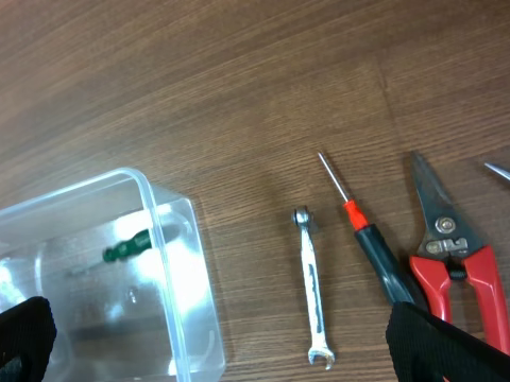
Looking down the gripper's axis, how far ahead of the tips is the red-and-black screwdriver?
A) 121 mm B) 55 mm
A
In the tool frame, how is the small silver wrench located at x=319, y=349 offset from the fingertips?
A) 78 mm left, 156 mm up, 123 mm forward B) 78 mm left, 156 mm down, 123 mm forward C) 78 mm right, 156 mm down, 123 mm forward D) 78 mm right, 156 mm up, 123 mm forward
C
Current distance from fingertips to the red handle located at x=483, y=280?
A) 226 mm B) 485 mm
A
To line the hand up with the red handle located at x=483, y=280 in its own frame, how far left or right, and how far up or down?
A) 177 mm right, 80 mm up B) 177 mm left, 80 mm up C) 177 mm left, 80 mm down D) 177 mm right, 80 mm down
D
